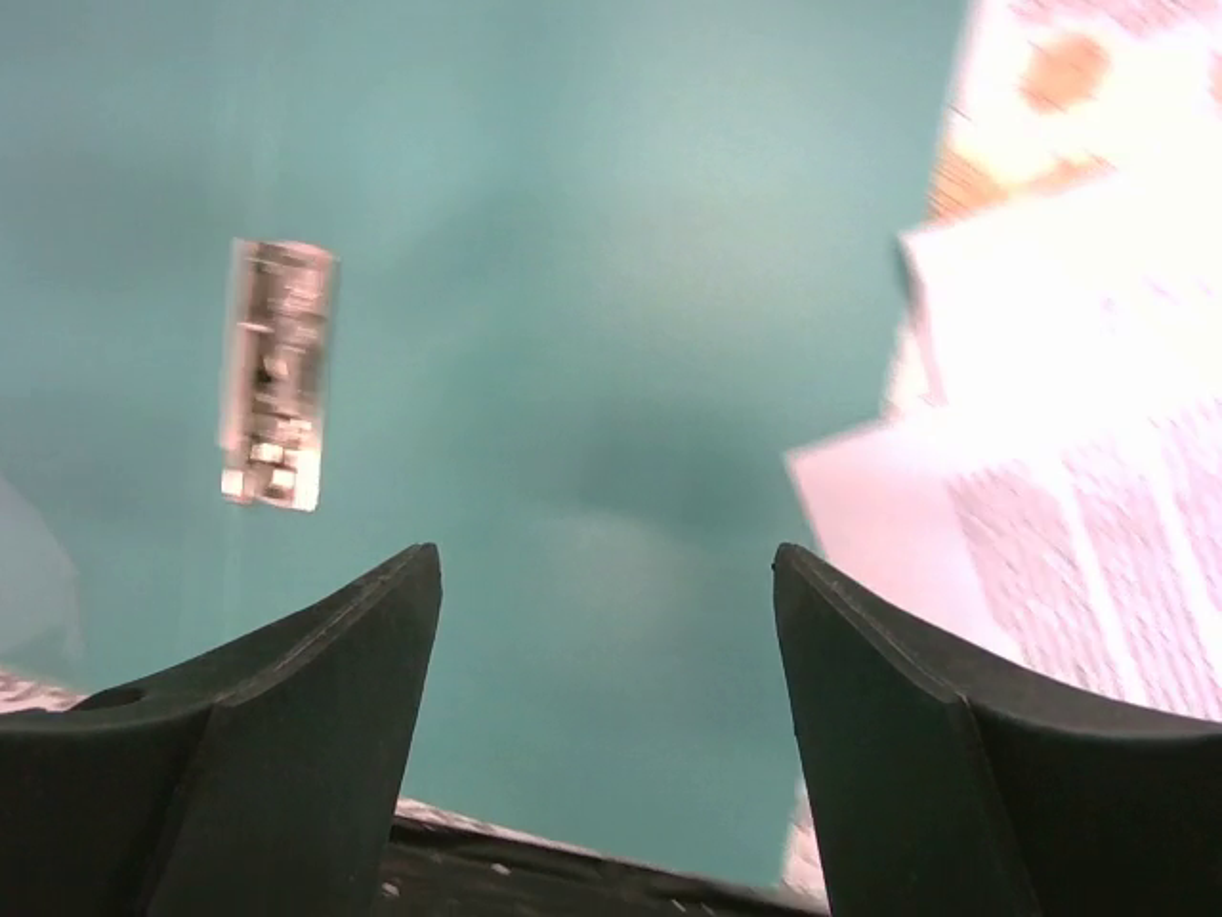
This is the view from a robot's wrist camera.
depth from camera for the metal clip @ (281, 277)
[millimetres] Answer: Roughly 279 mm from the viewpoint.
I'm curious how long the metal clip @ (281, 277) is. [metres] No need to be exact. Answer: It's 0.10 m long.
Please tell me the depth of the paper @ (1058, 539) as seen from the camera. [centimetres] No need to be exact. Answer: About 23 cm from the camera.
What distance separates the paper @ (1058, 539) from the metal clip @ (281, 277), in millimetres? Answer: Around 284 mm, point to point.
